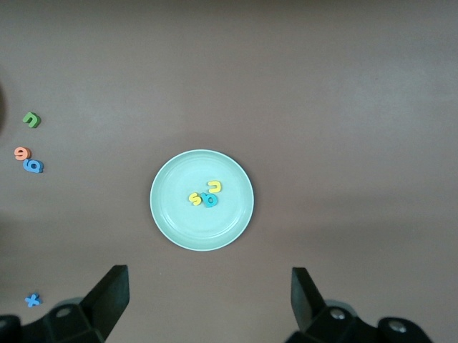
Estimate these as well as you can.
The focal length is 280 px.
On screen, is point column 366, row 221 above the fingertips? yes
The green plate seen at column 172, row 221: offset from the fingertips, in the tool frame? 0.103 m to the left, then 0.084 m down, then 0.384 m forward
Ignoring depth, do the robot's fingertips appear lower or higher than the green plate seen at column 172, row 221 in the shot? lower
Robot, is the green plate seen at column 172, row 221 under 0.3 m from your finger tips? no
